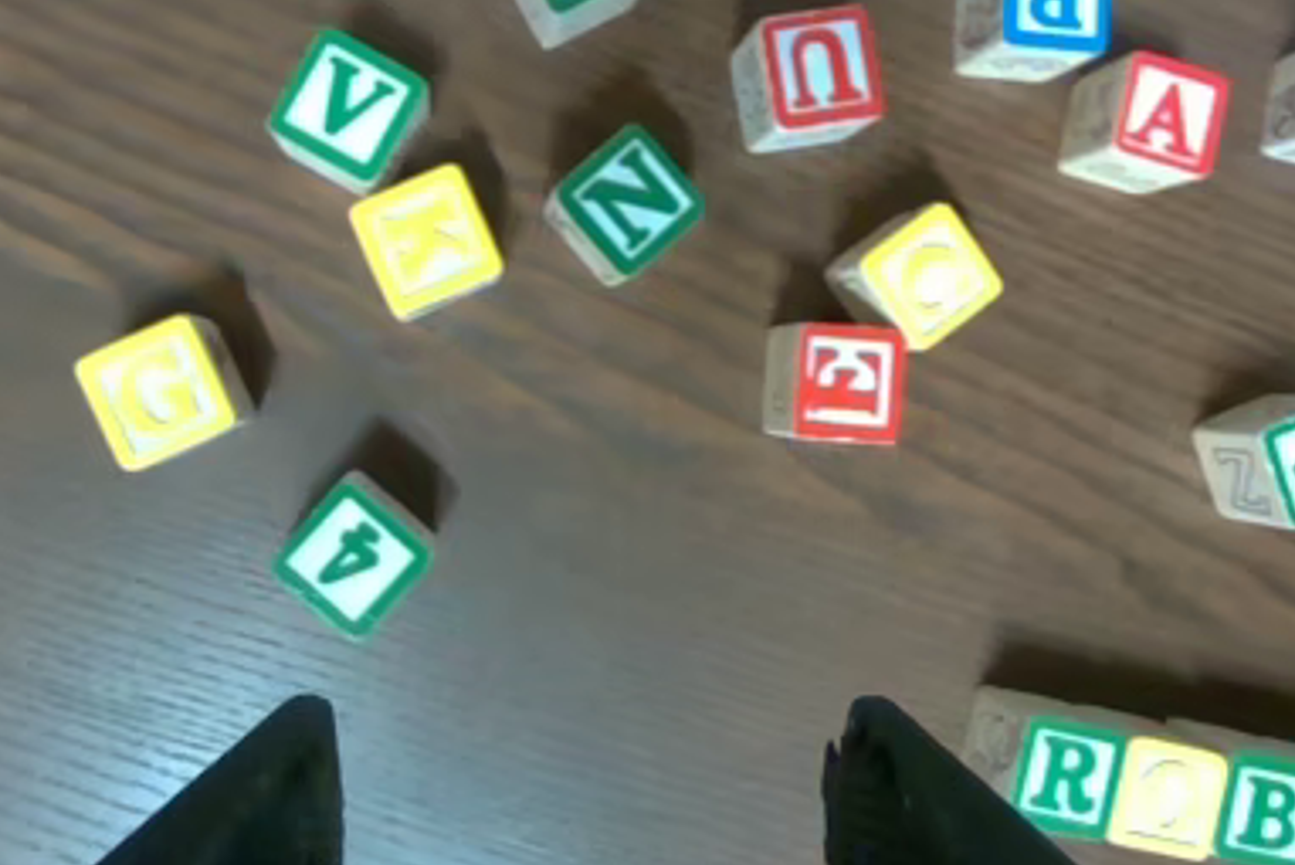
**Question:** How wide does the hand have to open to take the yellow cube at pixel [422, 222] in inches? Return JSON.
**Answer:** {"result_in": 1.2}

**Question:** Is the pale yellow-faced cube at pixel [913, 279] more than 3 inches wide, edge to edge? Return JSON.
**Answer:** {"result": false}

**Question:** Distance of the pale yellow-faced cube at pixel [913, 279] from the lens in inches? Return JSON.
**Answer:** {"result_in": 11.4}

